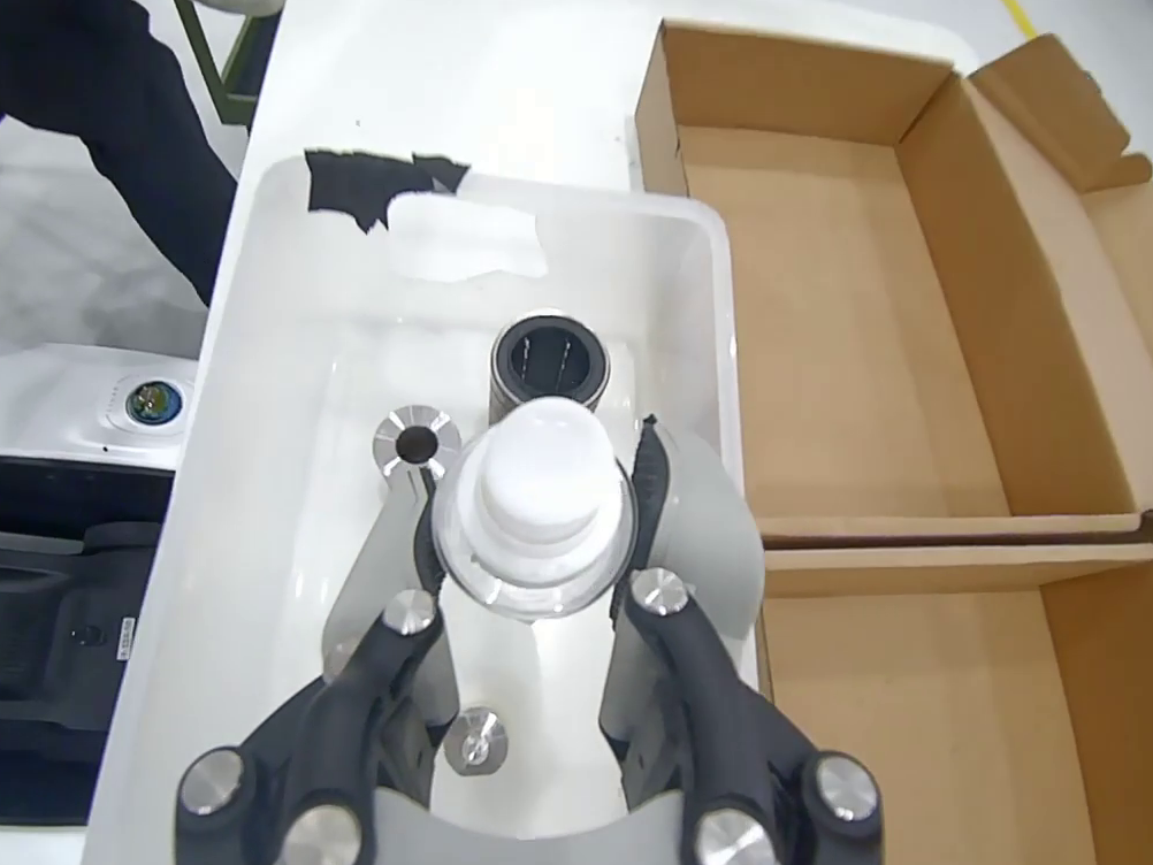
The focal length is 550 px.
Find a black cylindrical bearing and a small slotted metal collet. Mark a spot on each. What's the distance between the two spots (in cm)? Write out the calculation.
Black cylindrical bearing: pixel (548, 364), depth ≈ 25.2 cm
Small slotted metal collet: pixel (414, 443), depth ≈ 23.9 cm
Difference across the image ≈ 6.8 cm
Depth difference = 25.2 - 23.9 = 1.3 cm
Straight-line distance = sqrt(difference across the image^2 + depth difference^2) = sqrt(6.8^2 + 1.3^2) = 6.9 cm
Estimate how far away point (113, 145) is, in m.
0.543
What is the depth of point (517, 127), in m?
0.373
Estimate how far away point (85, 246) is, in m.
0.916
